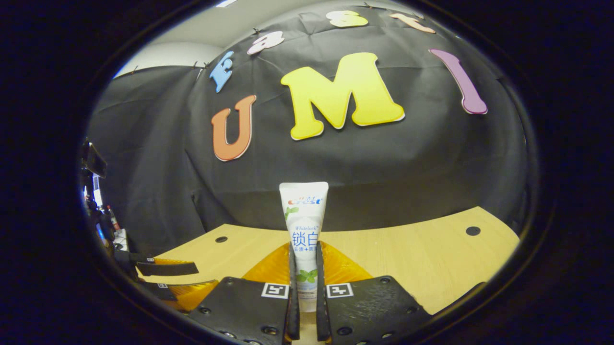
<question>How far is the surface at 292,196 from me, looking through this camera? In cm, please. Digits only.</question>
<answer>14.9</answer>
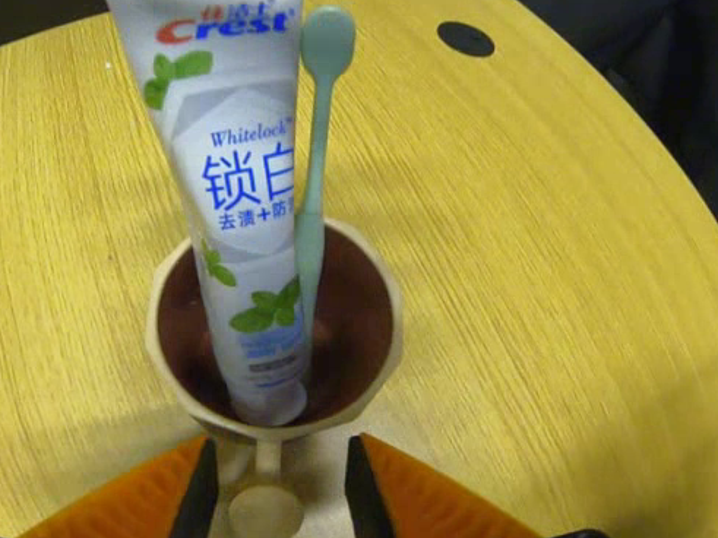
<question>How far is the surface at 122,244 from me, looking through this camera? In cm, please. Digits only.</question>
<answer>27.6</answer>
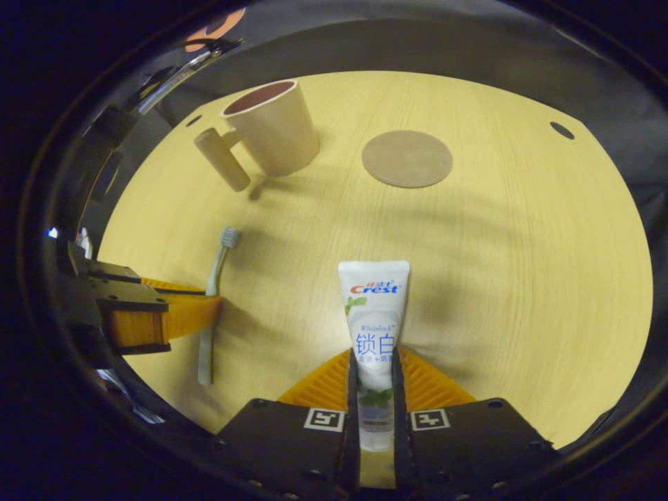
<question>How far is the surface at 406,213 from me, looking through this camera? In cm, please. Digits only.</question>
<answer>18.7</answer>
